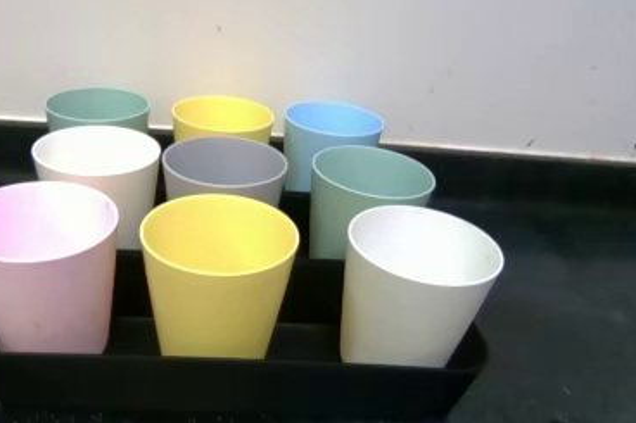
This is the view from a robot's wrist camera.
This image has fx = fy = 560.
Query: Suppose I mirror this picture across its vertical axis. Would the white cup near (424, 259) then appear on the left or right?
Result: left
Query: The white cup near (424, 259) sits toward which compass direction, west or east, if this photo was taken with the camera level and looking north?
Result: east
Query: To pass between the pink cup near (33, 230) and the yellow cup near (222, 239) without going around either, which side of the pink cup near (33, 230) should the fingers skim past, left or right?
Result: right
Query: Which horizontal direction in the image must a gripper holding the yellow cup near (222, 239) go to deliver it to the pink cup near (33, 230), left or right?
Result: left
